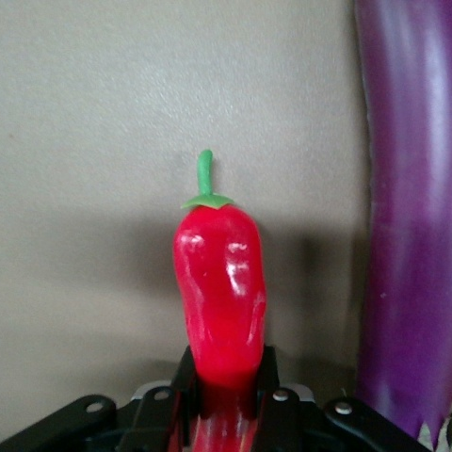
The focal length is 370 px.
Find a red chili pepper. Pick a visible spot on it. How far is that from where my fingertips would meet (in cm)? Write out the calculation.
Where the fingertips would meet: pixel (229, 368), depth ≈ 16.4 cm
Red chili pepper: pixel (217, 237), depth ≈ 11.9 cm
Ahead = object depth - fingertip depth = 11.9 - 16.4 = -4.5 cm
Right of the fingertips ≈ -0.1 cm
Down from the fingertips ≈ -6.0 cm
Straight-line distance = √(ahead² + right² + down²) = √((-4.5)² + (-0.1)² + (-6.0)²) = 7.5 cm
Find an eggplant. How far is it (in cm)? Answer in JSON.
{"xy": [426, 60], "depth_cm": 11.4}
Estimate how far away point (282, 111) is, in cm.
14.4
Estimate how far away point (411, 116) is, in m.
0.119
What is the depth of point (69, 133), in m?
0.140
